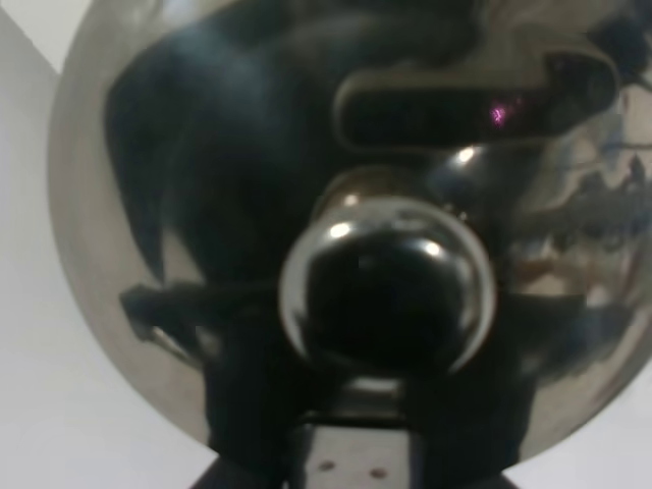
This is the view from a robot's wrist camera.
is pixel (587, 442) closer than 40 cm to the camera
Yes
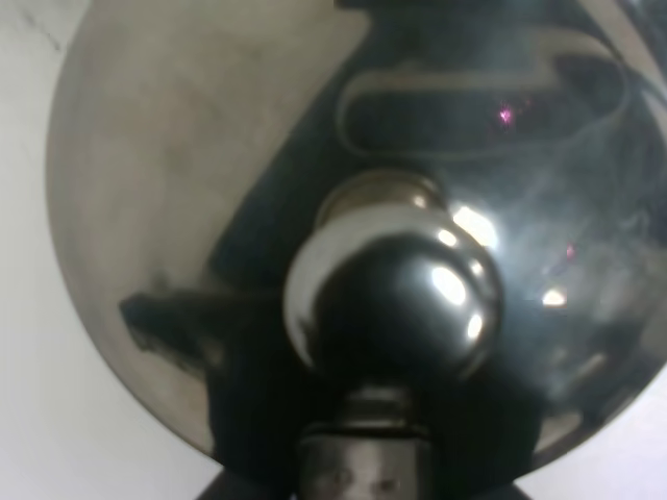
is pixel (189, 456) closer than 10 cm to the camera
No
